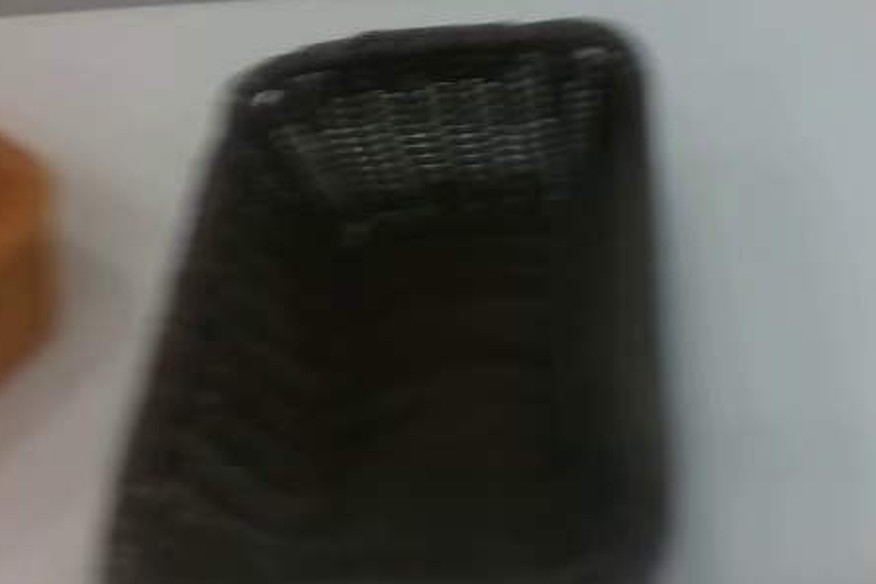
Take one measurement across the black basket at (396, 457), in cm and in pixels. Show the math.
Physical size ≈ 18.8 cm
Edge pixels: (159, 358), (654, 331)
Apparent size = √((654 − 159)² + (358 − 331)²) = 496 px
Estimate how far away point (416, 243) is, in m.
0.575
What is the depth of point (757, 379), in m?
0.505
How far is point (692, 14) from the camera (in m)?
0.649
